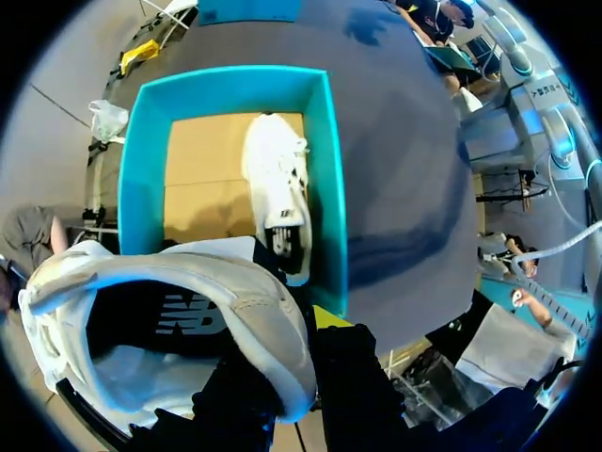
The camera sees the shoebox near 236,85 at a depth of 24.8 centimeters.
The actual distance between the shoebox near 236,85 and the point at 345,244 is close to 29.9 centimeters.
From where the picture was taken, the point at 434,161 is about 45.7 centimeters away.
